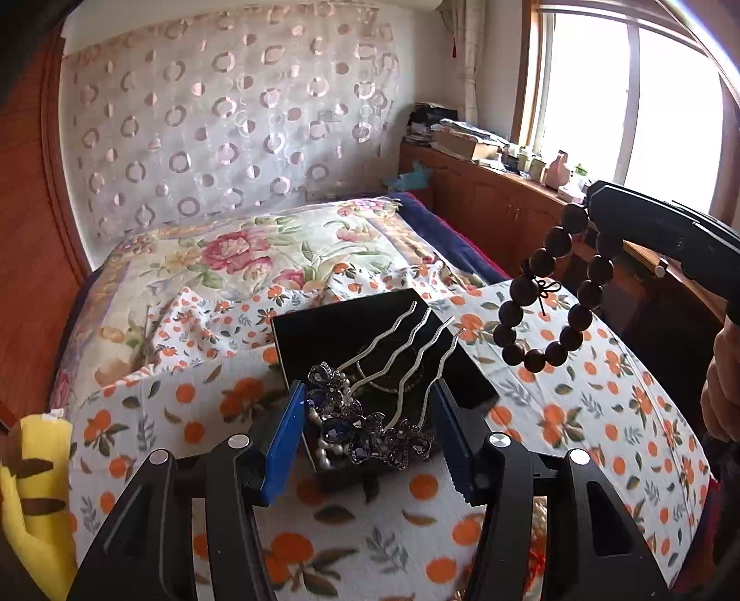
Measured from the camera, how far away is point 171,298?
0.685 m

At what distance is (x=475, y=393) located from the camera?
18.6 centimetres

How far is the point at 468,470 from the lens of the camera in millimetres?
68

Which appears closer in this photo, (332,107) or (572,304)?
(572,304)

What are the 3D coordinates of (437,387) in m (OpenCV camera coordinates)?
(0.027, 0.029, 0.109)

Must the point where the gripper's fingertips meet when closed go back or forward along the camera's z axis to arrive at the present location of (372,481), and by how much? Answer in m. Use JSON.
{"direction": "forward", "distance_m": 0.044}

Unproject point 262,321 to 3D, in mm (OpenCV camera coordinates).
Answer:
(-259, 17, 652)

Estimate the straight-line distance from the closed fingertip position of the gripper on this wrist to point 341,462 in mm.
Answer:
45

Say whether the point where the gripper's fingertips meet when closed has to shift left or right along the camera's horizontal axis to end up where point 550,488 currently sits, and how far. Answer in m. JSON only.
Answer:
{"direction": "right", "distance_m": 0.053}

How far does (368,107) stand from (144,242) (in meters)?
1.639

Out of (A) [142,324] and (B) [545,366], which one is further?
(A) [142,324]

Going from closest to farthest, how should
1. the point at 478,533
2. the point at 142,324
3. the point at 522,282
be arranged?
the point at 522,282, the point at 478,533, the point at 142,324

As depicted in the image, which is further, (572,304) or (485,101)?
(485,101)

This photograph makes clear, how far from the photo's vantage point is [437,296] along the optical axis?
0.777 meters

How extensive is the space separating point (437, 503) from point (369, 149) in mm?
2125

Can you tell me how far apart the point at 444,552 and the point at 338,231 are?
104.5 centimetres

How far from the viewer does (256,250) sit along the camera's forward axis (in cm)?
91.3

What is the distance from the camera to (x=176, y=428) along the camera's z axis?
0.603ft

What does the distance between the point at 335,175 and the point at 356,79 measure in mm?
741

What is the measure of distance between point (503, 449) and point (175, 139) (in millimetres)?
2003

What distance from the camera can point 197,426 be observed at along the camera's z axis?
0.621 feet

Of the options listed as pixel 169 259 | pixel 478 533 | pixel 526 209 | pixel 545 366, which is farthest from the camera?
pixel 526 209

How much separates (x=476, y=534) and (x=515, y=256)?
1.492 m

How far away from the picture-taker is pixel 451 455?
0.271ft

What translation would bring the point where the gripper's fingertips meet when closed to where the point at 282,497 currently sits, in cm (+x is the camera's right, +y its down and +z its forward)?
(-6.0, 9.0, 2.9)

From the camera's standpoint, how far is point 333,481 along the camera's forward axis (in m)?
0.146

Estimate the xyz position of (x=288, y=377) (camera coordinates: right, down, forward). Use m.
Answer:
(-0.057, 0.044, 0.193)
